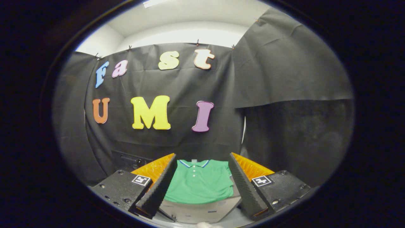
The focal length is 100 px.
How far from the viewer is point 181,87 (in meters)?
0.80

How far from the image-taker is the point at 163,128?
2.601 ft

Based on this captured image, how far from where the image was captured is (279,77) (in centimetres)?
30.3

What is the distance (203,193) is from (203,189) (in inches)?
1.05

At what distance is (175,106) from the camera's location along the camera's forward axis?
0.80m

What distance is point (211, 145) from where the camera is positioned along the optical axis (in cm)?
90.5

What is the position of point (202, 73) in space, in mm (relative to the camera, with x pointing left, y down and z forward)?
(22, -437, 823)

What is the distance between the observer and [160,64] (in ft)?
2.46

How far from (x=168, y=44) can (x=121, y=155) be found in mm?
1170

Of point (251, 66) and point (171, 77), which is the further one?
point (171, 77)

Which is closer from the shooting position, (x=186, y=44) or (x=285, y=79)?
(x=285, y=79)

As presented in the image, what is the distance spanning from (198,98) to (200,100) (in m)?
0.02

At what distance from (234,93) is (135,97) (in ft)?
2.75

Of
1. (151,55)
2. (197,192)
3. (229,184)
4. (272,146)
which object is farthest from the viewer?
(151,55)

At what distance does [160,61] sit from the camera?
743mm

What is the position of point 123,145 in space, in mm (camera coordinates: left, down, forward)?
(791, 297, 742)

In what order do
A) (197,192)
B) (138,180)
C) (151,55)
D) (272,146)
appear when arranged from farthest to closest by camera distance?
(151,55) → (272,146) → (197,192) → (138,180)

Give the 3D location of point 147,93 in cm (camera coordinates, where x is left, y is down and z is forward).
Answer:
(47.9, -23.4, 74.8)

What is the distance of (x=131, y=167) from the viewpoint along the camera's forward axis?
0.46 metres

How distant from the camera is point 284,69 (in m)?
0.26

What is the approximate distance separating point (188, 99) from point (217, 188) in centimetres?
72.5

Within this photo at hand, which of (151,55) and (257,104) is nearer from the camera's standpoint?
(257,104)

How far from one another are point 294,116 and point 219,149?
703mm
